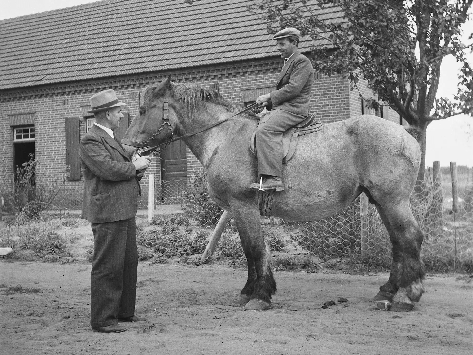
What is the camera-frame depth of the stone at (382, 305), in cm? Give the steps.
Edge pixels: (376, 305), (390, 305)
Actual span across the line of sight ≈ 15.0 cm
Span in the image = 390 - 376 = 14 px
Focal length ≈ 460 px
Distance from the camera = focal length × actual span / span in the image = 460 × 15.0 / 14 = 492.9 cm
